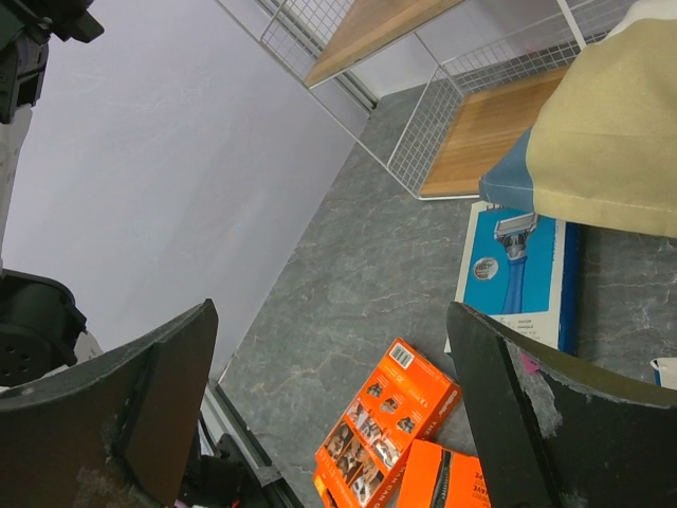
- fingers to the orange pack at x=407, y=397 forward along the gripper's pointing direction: 8.7 cm
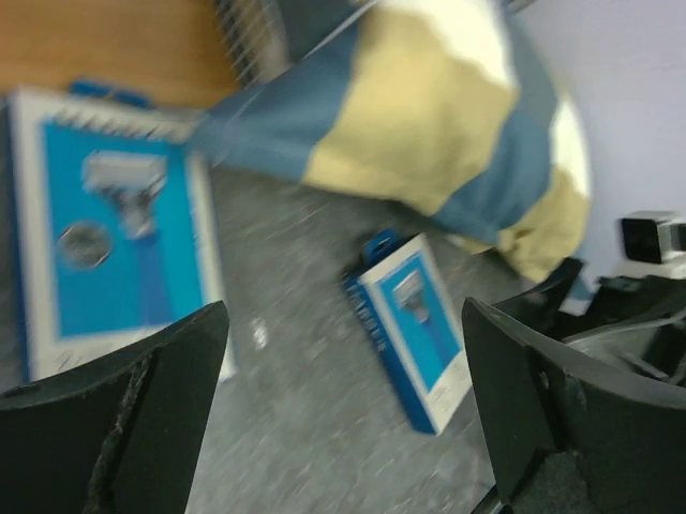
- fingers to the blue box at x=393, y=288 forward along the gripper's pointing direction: 17.3 cm
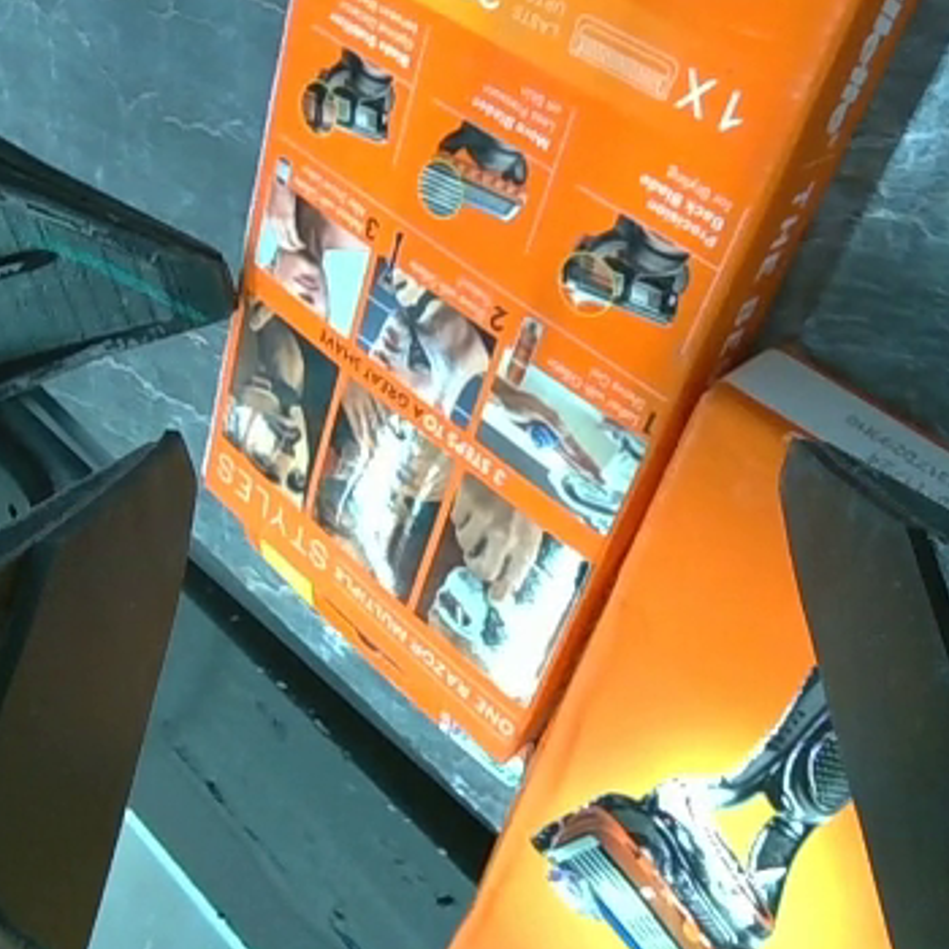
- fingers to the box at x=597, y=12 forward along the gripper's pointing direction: 5.4 cm
